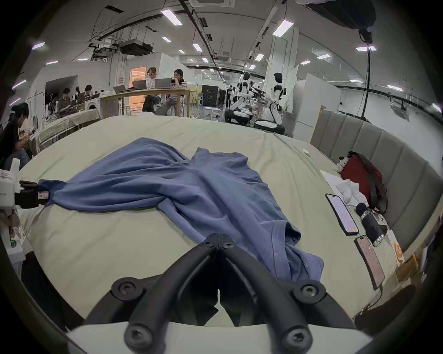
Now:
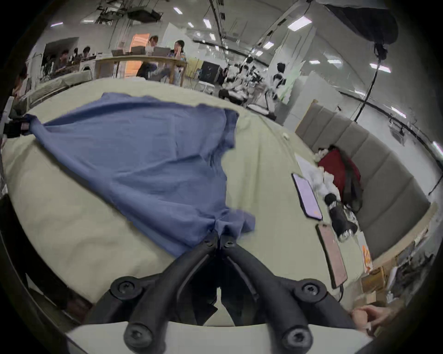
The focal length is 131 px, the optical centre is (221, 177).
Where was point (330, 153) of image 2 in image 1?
[350, 160]
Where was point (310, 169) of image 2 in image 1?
[337, 182]
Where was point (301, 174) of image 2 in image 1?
[333, 192]
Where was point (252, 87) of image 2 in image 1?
[255, 102]
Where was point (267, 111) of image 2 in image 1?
[275, 124]
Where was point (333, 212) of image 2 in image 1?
[366, 220]
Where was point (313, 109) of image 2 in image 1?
[323, 116]
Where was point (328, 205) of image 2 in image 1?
[360, 215]
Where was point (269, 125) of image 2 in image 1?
[289, 145]
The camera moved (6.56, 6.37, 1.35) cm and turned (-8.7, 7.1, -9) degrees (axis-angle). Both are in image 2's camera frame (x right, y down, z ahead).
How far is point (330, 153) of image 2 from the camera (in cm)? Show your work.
Same point in image 1: (350, 160)
Lens distortion: too large to triangulate
Estimated depth ≈ 51.1 cm
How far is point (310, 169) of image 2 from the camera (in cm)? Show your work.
Same point in image 1: (337, 182)
Lens distortion: too large to triangulate
Estimated depth ≈ 47.6 cm
